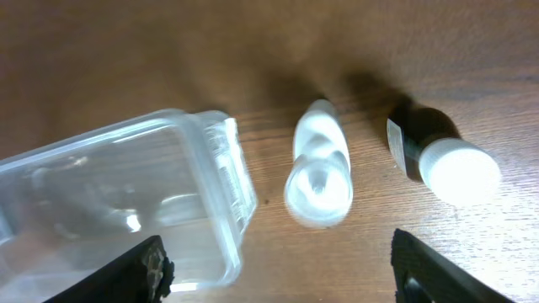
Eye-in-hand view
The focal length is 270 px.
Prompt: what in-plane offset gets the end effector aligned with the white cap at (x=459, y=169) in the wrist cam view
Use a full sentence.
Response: Getting the TCP in line with the white cap at (x=459, y=169) takes 9.2 cm to the right and 0.9 cm up.

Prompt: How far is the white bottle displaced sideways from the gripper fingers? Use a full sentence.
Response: The sideways correction needed to align the end effector with the white bottle is 2.9 cm to the right.

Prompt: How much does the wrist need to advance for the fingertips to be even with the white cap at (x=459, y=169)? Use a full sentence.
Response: The white cap at (x=459, y=169) lies ahead of the gripper tips, along the gripper axis, by 4.4 cm.

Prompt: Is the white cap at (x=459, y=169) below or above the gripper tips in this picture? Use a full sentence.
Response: In the picture, the white cap at (x=459, y=169) is above the gripper tips.

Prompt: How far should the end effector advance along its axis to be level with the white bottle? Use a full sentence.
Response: The axial distance from the jaws to the white bottle is 5.8 cm.

